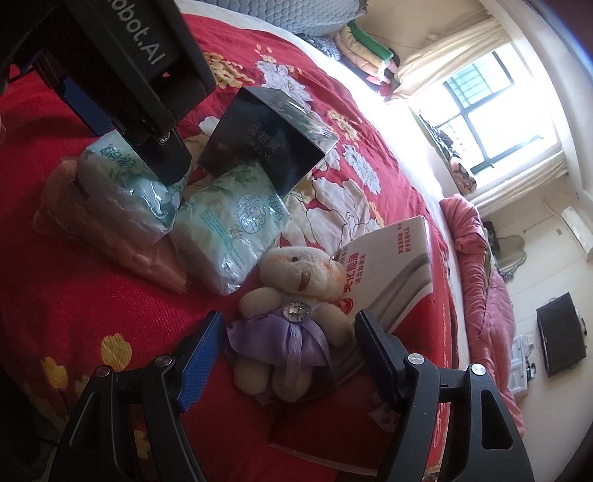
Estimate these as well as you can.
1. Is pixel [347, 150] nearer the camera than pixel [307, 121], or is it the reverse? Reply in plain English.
Pretty sure it's pixel [307, 121].
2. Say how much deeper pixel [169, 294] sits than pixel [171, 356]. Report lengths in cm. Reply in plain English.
It's 3.0 centimeters farther away.
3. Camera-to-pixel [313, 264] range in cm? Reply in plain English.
13.2 centimeters, roughly.
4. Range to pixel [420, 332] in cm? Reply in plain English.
It's roughly 9.7 centimeters from the lens.
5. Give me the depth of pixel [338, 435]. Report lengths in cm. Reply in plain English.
Close to 8.0 centimeters.
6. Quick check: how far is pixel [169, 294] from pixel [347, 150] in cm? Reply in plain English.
Just about 35.6 centimeters.
